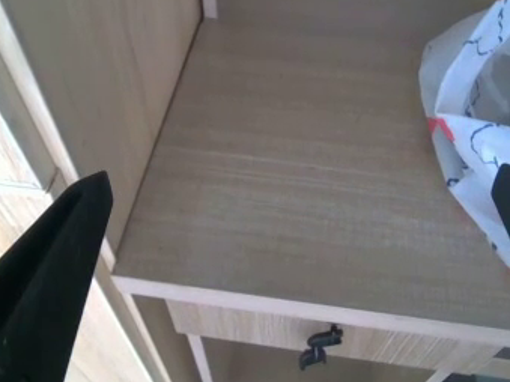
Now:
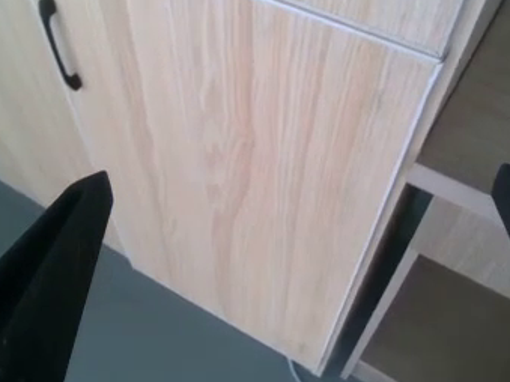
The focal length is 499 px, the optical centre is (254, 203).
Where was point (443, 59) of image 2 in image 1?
[47, 187]
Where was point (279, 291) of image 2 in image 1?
out of view
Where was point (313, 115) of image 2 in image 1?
out of view
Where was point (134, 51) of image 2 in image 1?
out of view
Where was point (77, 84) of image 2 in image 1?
out of view
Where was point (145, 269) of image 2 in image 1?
out of view
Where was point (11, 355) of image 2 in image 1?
on the gripper
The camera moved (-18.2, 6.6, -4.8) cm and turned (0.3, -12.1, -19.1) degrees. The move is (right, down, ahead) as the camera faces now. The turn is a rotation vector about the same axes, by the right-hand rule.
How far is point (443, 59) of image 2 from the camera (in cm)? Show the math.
Same point in image 1: (47, 187)
Lens distortion: small
Without the rotation = (47, 187) rotated by (-0.3, 12.1, 19.1) degrees = (175, 144)
Shift in x = 175 - 443 = -268 px
Pixels from centre = 175 - 254 = -79 px
Depth = (focal length · move right - pixels from centre · move ahead) / shift = (499 · (-18.2) - (-79) · (-4.8)) / (-268) = (-9081.8 - 379.2) / (-268) = -9461 / (-268) = 35.3 cm
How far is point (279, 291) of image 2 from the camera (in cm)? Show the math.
Same point in image 1: out of view, so can't triangulate
Estimated depth ≈ 75.1 cm
